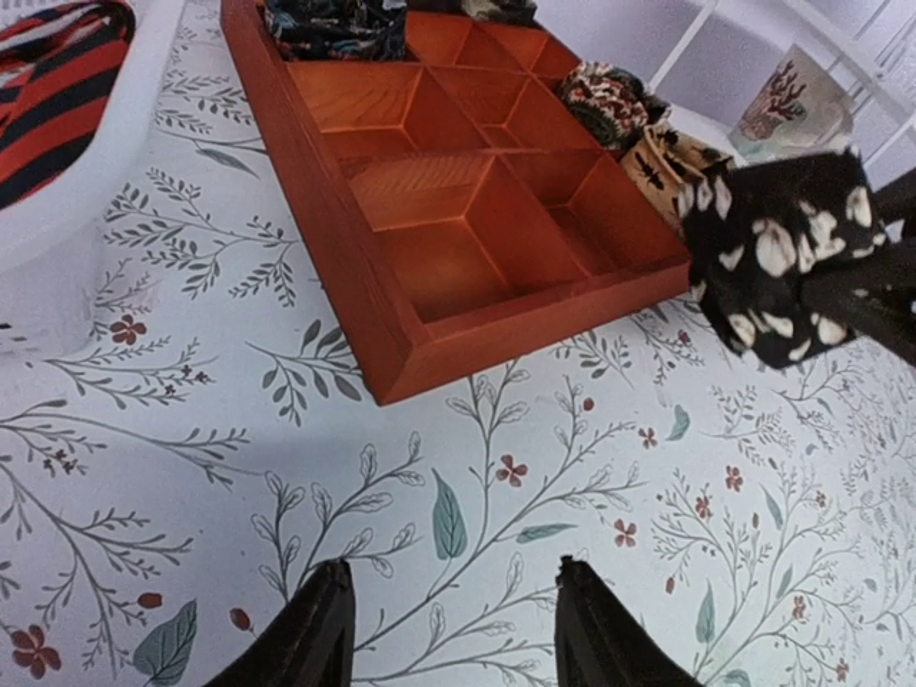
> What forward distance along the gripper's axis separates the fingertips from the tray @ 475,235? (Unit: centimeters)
The tray @ 475,235 lies ahead of the gripper tips, along the gripper axis, by 19.2 centimeters.
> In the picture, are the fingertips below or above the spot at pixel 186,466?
The fingertips appear below the spot at pixel 186,466 in the picture.
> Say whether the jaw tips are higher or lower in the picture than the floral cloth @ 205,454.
The jaw tips are lower in the picture.
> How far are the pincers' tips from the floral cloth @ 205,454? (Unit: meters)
From the end effector fingertips to the floral cloth @ 205,454 it is 0.108 meters.
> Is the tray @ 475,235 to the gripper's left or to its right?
In this image, the tray @ 475,235 sits on the gripper's right.
